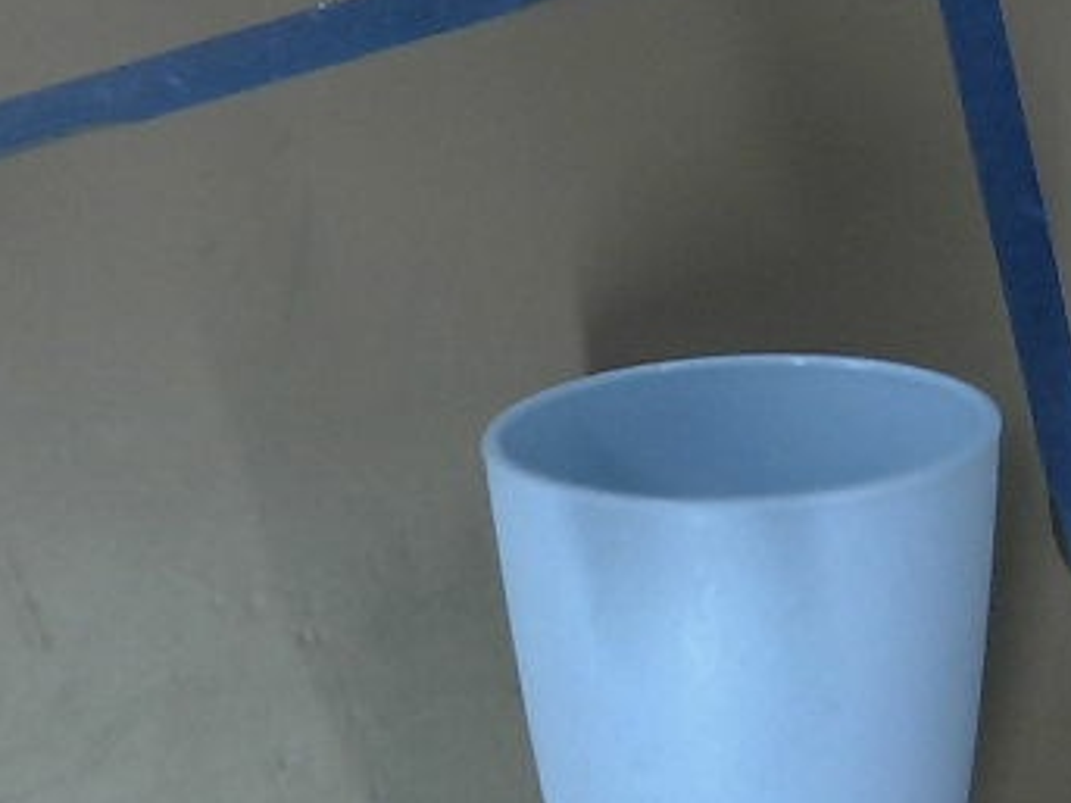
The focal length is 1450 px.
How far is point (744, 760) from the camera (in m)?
0.210
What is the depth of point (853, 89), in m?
0.253
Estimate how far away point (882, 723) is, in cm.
21.2
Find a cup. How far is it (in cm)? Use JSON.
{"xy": [747, 542], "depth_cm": 19.7}
